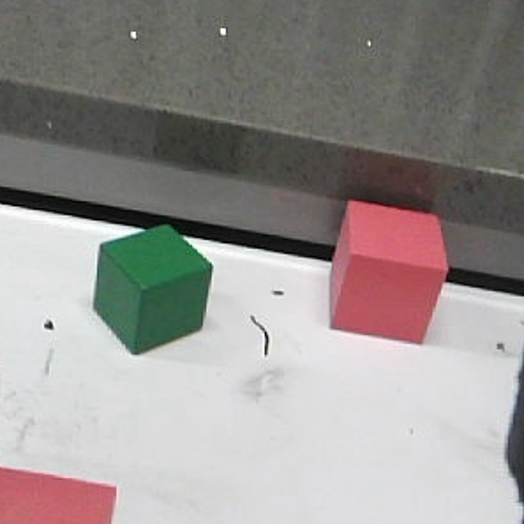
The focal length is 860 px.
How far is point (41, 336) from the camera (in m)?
0.49
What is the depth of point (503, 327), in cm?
56.9
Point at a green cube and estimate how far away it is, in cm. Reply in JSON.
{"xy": [154, 279], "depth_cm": 47.3}
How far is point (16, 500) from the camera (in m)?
0.33
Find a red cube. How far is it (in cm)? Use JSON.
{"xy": [389, 262], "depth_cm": 50.9}
